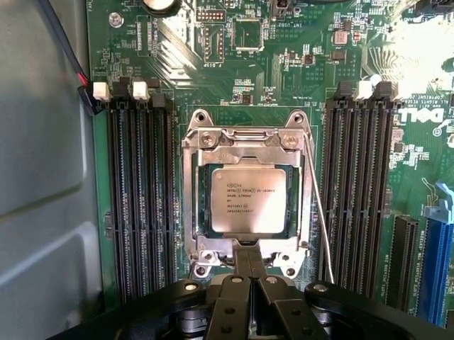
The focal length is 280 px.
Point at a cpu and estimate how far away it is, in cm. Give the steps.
Position in the image: (248, 201)
Opposite edges: (210, 199), (285, 201)
Size in the image = sqrt((285 - 210)**2 + (201 - 199)**2) = 75 px
Real size ~ 4.3 cm
Distance = focal length * real size / size in the image = 280 * 4.3 / 75 = 16.1 cm
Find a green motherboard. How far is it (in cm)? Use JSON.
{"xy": [284, 71], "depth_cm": 15.6}
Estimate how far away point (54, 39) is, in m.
0.129
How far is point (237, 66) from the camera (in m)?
0.155
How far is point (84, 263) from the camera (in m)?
0.166
